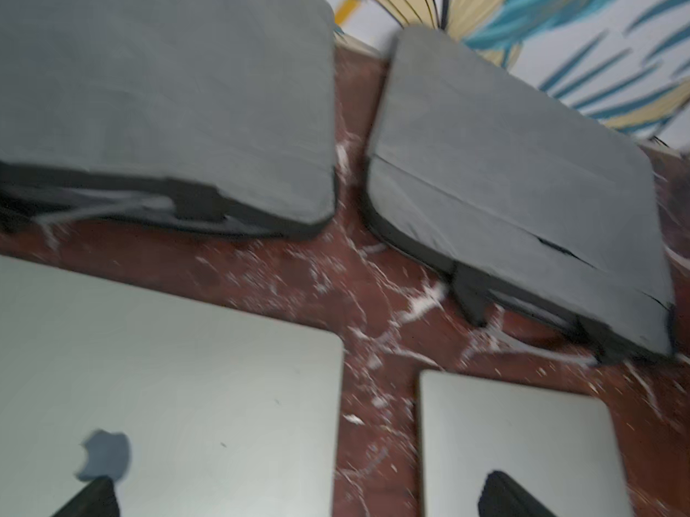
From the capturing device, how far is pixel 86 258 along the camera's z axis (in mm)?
256

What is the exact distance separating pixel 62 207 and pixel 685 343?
2.232 feet

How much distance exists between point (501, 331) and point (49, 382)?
15.28 inches

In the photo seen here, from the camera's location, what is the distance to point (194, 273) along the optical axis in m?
0.28

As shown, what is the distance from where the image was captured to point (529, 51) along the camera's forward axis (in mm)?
547

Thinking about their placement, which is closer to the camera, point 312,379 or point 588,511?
point 312,379

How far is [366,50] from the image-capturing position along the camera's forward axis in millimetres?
503

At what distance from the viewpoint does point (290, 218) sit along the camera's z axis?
0.30 meters

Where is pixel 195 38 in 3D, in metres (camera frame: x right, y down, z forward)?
(-0.137, -0.187, 0.331)

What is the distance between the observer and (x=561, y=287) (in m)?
0.40

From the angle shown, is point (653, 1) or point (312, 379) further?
point (653, 1)

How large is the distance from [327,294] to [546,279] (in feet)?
0.73

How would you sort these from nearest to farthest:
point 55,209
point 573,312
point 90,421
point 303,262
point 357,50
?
1. point 90,421
2. point 55,209
3. point 303,262
4. point 573,312
5. point 357,50

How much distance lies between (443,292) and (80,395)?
31.7 cm

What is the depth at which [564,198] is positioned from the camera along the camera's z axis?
1.539ft

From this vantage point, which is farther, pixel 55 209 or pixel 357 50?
pixel 357 50

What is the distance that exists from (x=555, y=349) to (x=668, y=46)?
0.43 metres

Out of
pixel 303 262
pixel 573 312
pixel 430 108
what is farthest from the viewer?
pixel 430 108

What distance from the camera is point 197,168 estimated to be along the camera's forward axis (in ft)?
0.88

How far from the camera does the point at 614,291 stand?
43.5 centimetres

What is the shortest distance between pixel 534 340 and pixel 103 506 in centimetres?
40.8

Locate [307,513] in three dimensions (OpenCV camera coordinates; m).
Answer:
(-0.027, 0.168, 0.248)

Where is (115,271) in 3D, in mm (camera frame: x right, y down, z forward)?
(-176, 10, 261)
